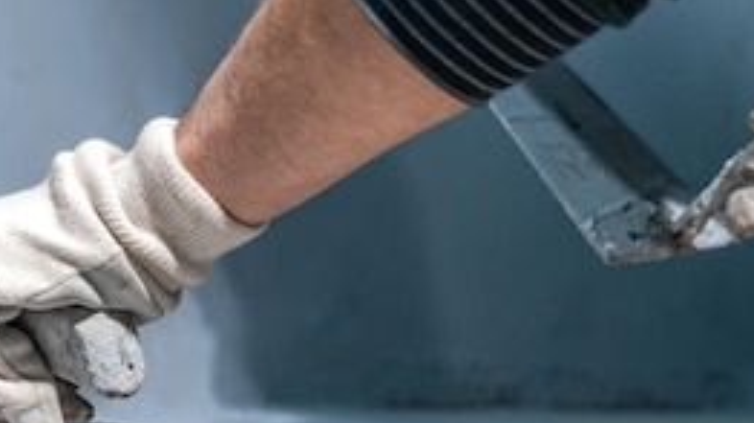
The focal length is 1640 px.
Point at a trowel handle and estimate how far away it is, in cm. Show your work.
Position in the image: (87, 349)
Edges: (18, 317), (142, 378)
Apparent span = sqrt((142 - 18)^2 + (378 - 317)^2) = 138 px
Real span: about 6.4 cm
Distance from the camera = focal length * real span / apparent span = 1640 * 6.4 / 138 = 76.1 cm
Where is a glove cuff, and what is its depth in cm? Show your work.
Position in the image: (171, 211)
Edges: (133, 148), (205, 274)
Apparent span = sqrt((205 - 133)^2 + (274 - 148)^2) = 145 px
Real span: about 6.7 cm
Distance from the camera = focal length * real span / apparent span = 1640 * 6.7 / 145 = 75.8 cm
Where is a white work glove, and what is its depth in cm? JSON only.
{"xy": [53, 269], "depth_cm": 75.8}
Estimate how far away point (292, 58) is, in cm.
69.2
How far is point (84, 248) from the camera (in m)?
0.753
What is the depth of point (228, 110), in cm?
72.5
